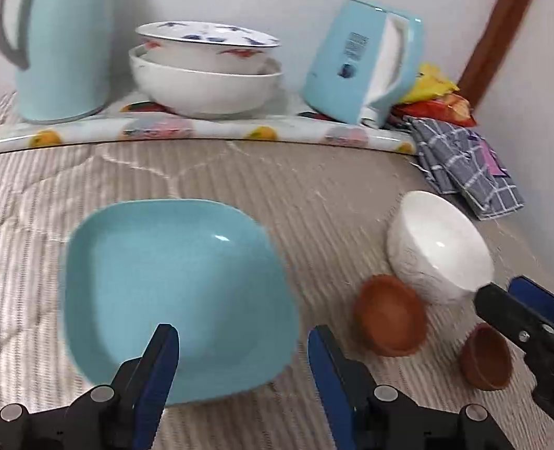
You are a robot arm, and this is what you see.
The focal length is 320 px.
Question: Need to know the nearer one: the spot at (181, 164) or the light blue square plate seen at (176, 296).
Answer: The light blue square plate seen at (176, 296)

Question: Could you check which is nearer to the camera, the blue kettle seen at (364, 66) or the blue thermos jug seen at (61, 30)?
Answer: The blue thermos jug

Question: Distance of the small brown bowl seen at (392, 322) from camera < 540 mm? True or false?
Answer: True

